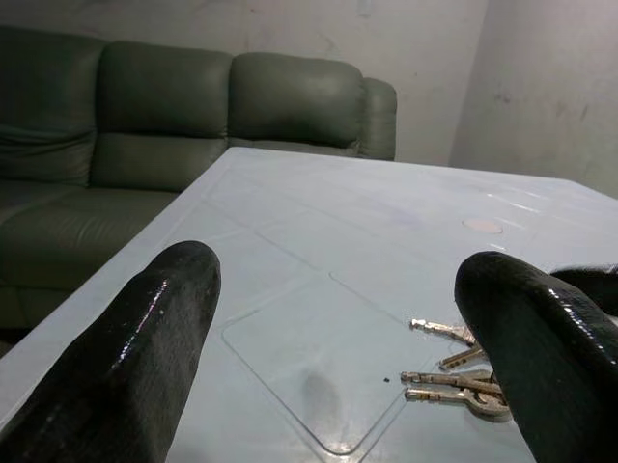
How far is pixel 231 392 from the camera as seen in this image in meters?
0.20

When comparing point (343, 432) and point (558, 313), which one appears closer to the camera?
point (558, 313)

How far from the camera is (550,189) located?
75.2cm

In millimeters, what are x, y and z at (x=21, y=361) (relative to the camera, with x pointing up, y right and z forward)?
(-67, -153, 201)

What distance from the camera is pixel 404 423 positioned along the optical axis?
0.19m

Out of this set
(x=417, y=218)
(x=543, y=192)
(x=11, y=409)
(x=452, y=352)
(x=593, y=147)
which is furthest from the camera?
(x=593, y=147)

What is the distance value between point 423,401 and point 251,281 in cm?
15.4

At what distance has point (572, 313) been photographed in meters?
0.07

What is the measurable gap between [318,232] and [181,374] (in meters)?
0.34

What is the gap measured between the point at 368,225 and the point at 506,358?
38.2cm

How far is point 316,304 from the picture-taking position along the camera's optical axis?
0.28m

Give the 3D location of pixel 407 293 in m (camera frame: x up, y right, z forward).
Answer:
(-0.049, 0.073, 0.313)

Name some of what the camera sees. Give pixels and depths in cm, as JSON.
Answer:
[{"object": "keys", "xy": [454, 382], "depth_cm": 21.8}]

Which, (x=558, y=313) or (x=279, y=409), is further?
(x=279, y=409)

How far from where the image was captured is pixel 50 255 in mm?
935

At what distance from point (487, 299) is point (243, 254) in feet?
0.93

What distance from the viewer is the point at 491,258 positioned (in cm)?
9.4

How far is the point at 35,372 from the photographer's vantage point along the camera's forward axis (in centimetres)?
19.5
